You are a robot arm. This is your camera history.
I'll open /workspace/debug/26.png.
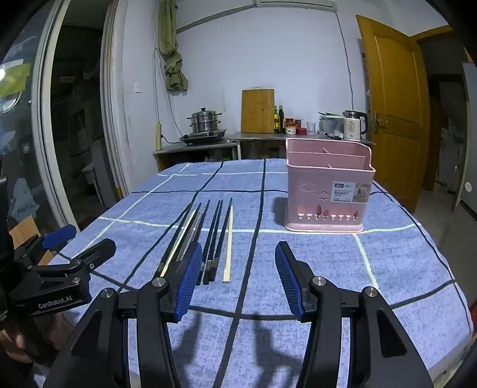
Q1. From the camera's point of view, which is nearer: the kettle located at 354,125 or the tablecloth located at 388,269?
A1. tablecloth

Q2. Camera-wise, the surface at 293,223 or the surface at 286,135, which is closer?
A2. surface at 293,223

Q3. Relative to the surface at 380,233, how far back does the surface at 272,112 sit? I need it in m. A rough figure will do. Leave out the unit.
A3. 1.3

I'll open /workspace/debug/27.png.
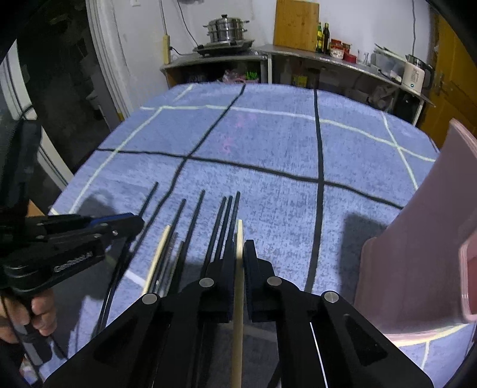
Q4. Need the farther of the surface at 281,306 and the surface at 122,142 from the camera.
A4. surface at 122,142

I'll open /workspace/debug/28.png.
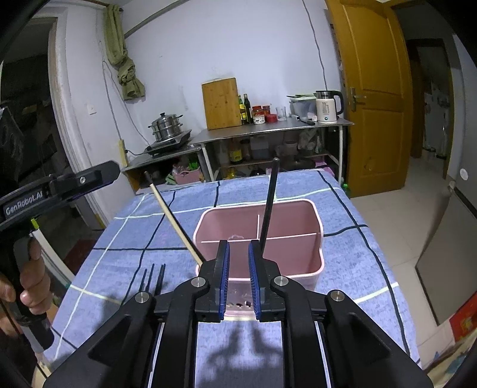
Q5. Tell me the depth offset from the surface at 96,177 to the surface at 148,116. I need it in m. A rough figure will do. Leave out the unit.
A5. 1.4

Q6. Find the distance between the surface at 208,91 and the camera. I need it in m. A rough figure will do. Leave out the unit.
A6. 1.4

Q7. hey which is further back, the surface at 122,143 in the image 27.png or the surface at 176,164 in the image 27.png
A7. surface at 122,143 in the image 27.png

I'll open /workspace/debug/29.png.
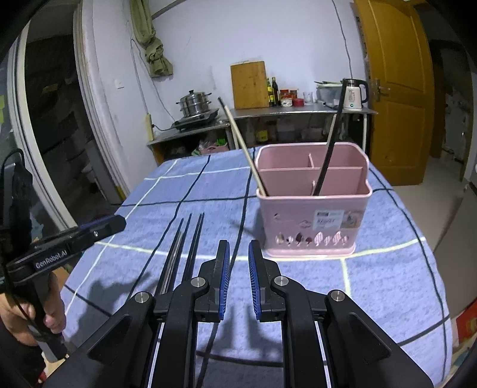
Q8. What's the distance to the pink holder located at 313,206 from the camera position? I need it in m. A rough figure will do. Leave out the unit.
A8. 0.2

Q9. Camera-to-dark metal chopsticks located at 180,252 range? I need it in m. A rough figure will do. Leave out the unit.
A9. 0.3

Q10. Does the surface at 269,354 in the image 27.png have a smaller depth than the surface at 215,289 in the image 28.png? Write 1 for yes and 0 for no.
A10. 0

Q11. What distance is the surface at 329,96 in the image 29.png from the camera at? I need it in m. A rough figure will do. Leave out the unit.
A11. 1.2

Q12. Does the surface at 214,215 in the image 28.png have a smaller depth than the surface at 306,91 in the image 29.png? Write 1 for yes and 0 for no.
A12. 1

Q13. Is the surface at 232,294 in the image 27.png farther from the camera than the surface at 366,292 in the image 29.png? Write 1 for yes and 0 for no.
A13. 0

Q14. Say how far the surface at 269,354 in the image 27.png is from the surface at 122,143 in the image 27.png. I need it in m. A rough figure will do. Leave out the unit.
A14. 0.4

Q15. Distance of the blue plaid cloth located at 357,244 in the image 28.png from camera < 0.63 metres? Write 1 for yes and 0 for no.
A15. 1

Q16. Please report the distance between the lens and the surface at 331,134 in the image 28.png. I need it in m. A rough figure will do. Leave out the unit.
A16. 1.4

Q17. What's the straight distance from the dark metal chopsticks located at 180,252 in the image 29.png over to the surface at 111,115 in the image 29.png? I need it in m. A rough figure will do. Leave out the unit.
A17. 1.3

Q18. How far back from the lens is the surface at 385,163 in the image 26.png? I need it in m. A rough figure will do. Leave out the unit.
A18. 1.2

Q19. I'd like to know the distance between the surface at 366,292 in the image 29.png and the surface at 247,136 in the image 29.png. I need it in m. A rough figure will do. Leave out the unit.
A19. 1.5

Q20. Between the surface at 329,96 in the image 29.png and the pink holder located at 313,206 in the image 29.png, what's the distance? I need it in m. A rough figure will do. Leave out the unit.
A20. 1.4

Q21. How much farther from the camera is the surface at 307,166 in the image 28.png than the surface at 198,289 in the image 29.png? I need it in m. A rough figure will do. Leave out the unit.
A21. 1.2

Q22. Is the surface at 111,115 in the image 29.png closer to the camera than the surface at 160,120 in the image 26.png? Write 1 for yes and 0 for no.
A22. 1

